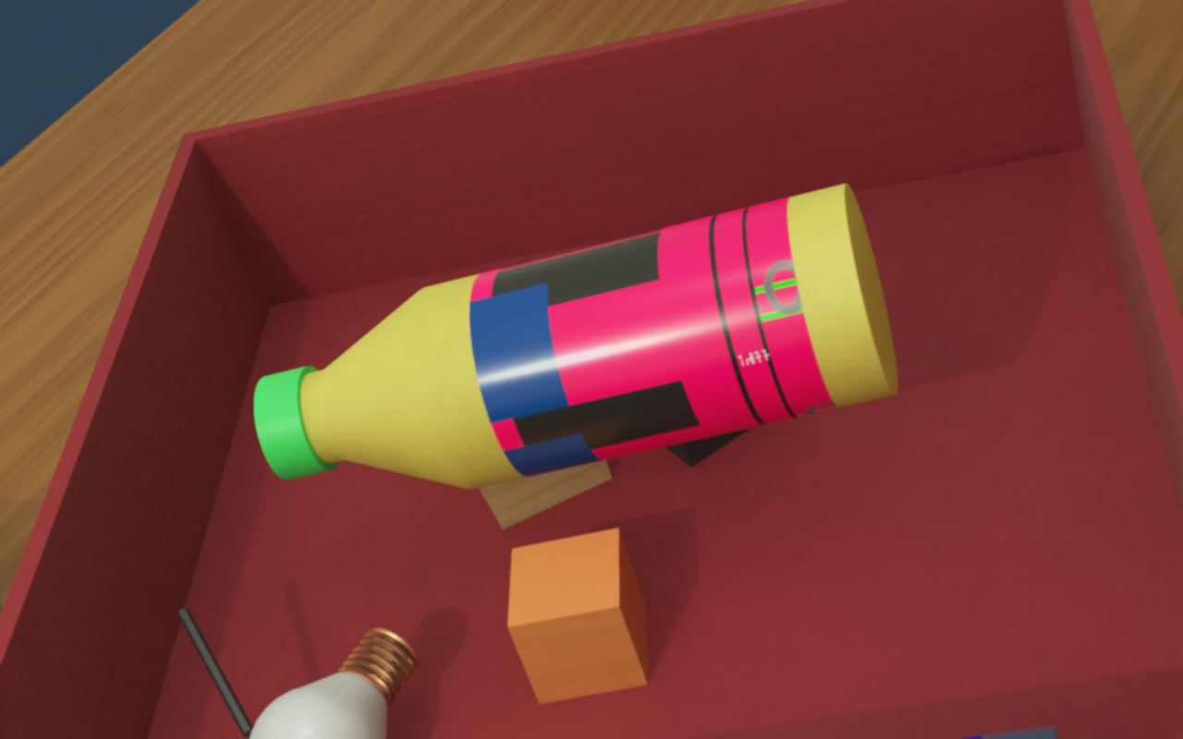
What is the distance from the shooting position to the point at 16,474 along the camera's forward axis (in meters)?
0.706

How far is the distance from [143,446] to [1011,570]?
255 mm

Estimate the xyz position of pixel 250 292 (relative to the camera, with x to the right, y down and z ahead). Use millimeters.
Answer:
(-119, -27, 724)

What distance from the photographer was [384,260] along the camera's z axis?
0.725m

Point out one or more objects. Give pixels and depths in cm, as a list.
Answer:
- bulb [345,695]: 53.0 cm

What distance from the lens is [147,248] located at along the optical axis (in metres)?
0.649

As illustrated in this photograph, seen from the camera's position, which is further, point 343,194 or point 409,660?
point 343,194

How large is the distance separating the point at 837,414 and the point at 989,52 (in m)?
0.138

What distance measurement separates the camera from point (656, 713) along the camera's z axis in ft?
1.762

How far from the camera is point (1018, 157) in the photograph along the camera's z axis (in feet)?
2.252

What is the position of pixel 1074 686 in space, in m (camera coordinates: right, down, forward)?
(0.119, 0.078, 0.507)

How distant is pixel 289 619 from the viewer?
1.984ft

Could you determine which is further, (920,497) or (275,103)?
(275,103)

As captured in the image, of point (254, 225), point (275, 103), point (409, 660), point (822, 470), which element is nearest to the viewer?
point (409, 660)

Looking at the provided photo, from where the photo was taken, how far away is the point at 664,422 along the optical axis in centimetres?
53.5

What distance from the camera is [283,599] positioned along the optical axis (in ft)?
2.009

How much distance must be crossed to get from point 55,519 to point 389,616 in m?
0.100

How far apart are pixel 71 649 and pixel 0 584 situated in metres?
0.125
